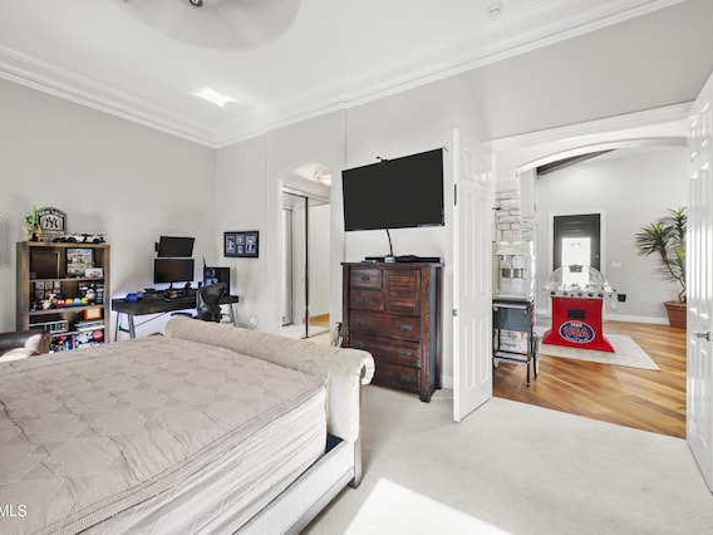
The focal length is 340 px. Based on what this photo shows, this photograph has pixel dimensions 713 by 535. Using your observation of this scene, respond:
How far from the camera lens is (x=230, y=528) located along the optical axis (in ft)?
3.77

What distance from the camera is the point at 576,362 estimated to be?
14.0 feet

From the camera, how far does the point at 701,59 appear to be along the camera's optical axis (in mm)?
2441

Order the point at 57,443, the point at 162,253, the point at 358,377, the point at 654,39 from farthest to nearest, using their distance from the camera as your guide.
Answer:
the point at 162,253
the point at 654,39
the point at 358,377
the point at 57,443

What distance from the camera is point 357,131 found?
12.9 feet

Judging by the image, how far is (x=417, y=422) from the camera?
2635mm

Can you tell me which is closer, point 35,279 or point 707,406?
point 707,406

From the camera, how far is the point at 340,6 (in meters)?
2.71

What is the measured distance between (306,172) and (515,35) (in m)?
3.45

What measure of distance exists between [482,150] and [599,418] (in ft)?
7.76

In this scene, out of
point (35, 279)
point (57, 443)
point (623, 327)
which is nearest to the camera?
point (57, 443)

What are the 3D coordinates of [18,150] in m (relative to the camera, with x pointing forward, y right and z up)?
(3.28, -3.45, 1.20)

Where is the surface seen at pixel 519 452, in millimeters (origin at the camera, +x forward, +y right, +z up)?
(2260, 1044, -1197)

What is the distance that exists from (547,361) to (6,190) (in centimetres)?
625

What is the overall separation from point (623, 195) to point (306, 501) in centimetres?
828

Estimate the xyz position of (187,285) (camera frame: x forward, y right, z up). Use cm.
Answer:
(470, -241, -26)

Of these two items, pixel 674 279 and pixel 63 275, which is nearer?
pixel 63 275

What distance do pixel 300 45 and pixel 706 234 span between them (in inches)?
132

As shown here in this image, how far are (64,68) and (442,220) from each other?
4.24m

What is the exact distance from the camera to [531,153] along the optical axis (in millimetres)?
4069

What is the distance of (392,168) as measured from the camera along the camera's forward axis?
11.0ft

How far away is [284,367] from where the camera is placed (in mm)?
1813

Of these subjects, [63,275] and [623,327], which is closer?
[63,275]
